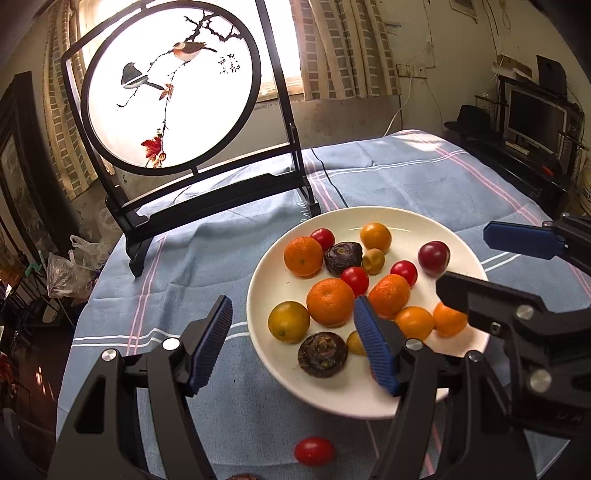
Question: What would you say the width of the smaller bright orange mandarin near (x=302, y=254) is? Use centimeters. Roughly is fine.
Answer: 4 cm

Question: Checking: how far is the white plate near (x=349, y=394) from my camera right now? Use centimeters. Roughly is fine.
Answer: 15 cm

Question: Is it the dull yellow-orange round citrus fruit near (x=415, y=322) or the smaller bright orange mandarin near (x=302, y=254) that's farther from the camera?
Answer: the smaller bright orange mandarin

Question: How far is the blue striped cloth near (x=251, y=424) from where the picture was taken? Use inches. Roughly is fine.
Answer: 6 in

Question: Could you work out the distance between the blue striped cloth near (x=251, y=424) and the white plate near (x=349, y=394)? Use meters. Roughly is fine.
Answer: 0.09 m

